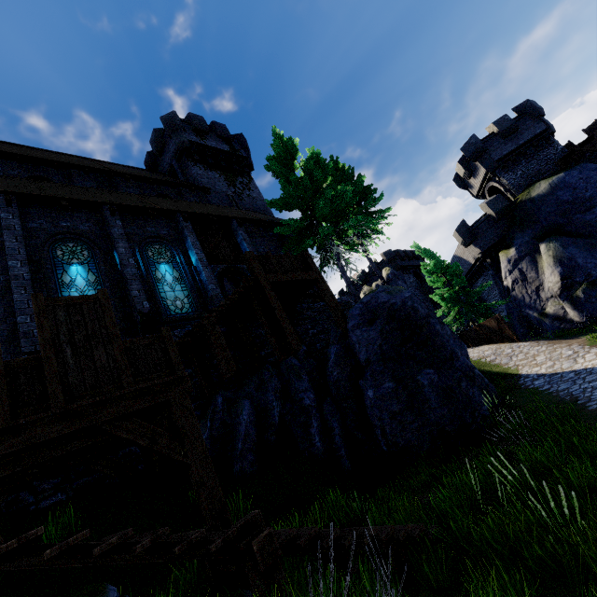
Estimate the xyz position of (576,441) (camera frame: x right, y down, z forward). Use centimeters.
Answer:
(534, 275, 574)

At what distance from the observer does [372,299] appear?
457 inches

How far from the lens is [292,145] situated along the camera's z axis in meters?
17.6

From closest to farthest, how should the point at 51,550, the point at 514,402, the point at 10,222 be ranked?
the point at 51,550
the point at 10,222
the point at 514,402

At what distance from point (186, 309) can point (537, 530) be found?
11.4 m

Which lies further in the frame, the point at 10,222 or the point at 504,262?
the point at 504,262

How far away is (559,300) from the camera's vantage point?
2019 cm

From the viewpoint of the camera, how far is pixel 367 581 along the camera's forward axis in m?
3.88

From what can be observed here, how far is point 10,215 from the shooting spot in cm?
964

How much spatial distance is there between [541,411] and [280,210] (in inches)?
570

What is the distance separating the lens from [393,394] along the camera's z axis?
10.5 m

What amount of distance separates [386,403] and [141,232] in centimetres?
1198

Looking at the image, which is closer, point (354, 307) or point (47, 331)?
point (47, 331)

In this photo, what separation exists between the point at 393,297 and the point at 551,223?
18872mm

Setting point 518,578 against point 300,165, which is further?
point 300,165

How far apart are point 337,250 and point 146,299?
29.1ft

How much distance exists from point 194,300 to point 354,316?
656 centimetres

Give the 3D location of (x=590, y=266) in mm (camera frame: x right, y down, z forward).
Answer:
(18124, -1995, 18500)

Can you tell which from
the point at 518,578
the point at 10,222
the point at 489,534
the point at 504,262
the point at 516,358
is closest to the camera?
the point at 518,578

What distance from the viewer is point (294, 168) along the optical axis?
16969 mm

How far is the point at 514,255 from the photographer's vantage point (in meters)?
23.6

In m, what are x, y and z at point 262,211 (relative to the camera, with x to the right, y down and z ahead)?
(-2.98, -7.24, 24.77)

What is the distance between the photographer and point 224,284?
2562 centimetres
